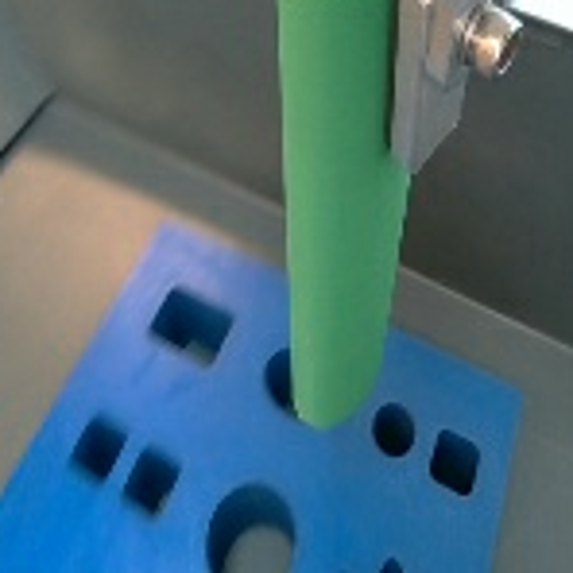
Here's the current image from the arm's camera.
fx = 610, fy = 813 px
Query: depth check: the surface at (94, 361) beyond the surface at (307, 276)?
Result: yes
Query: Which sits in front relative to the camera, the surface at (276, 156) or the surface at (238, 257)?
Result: the surface at (238, 257)
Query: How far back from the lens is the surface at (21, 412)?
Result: approximately 38.9 centimeters
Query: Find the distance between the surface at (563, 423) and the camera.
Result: approximately 36.3 centimeters
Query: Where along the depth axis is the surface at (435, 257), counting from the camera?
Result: approximately 40.4 centimeters
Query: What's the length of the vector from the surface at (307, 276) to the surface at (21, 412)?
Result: approximately 28.6 centimeters
